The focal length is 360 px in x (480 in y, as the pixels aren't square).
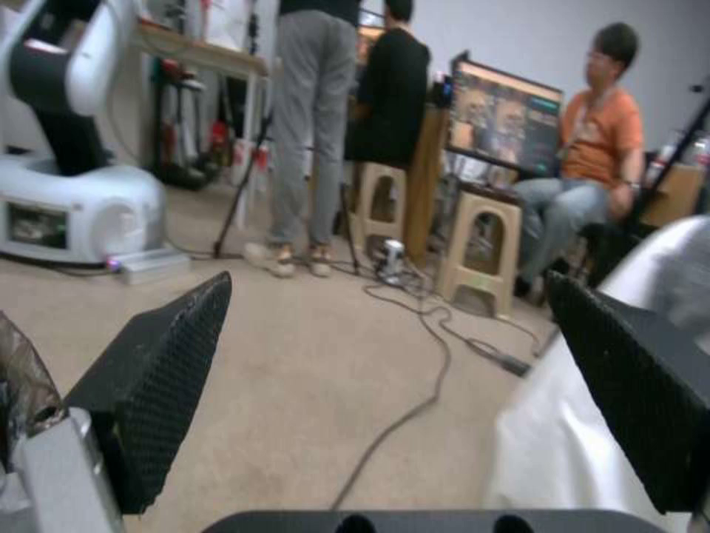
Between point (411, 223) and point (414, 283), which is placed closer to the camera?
point (414, 283)

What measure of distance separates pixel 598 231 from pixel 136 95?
96.51 inches

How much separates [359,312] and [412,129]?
102.7 centimetres

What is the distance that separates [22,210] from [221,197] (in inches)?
49.59

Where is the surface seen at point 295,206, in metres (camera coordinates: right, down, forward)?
(-0.245, -0.186, 1.451)

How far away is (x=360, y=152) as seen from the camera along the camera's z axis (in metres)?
2.007

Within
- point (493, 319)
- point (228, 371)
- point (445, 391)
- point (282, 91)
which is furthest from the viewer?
point (493, 319)

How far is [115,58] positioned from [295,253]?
82.1 cm

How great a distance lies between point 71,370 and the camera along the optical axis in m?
0.767

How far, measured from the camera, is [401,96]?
1940 millimetres

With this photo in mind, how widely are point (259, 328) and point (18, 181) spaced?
0.736 metres

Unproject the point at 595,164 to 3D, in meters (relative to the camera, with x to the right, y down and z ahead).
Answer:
(1.241, -0.402, 1.852)

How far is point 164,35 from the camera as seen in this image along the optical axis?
148.1cm

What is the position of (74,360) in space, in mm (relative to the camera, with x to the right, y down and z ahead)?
(-623, 153, 788)

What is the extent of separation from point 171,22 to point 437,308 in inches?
57.83

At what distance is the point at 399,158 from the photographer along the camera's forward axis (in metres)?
2.064

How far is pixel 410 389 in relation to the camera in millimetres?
1017

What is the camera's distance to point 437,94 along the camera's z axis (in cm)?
222.7

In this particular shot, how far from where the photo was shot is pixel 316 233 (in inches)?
62.92

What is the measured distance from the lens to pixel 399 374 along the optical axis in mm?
1073

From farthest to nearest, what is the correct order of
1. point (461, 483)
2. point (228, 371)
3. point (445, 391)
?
point (445, 391)
point (228, 371)
point (461, 483)

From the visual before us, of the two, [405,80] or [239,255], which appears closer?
[239,255]

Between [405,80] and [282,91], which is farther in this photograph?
[405,80]
